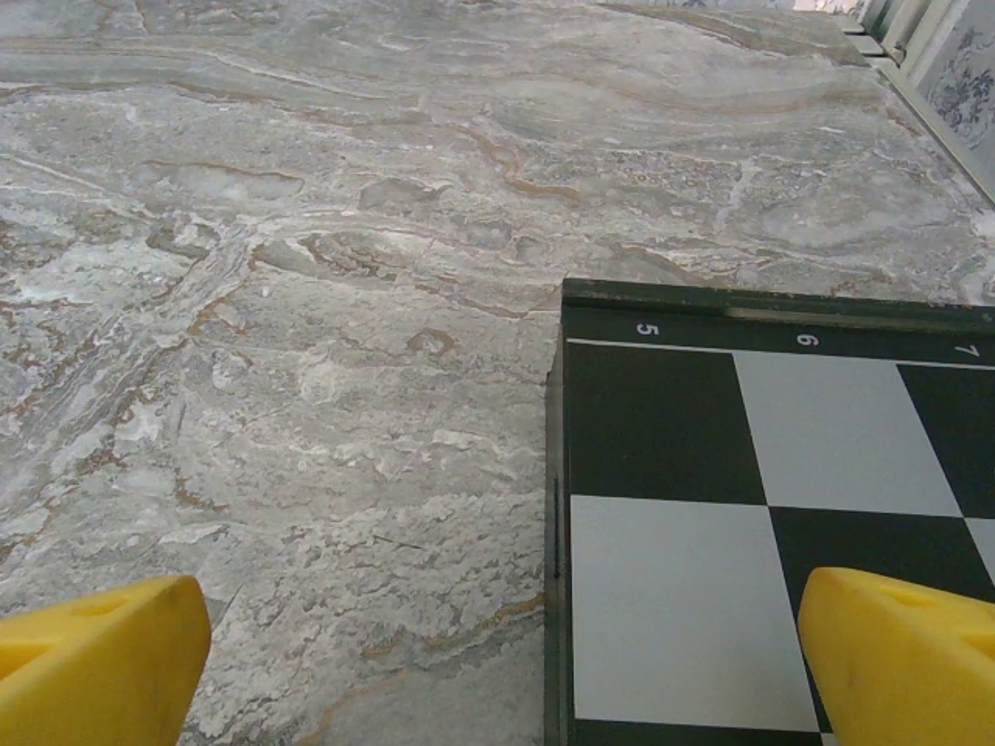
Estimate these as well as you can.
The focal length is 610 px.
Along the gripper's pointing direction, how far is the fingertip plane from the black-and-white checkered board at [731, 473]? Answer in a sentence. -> The forward offset of the black-and-white checkered board at [731, 473] from the gripper's fingertips along the gripper's axis is 3.5 cm.
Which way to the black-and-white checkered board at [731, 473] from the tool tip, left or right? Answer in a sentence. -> Horizontally, the black-and-white checkered board at [731, 473] is offset from the gripper to the right.
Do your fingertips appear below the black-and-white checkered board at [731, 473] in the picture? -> Yes.
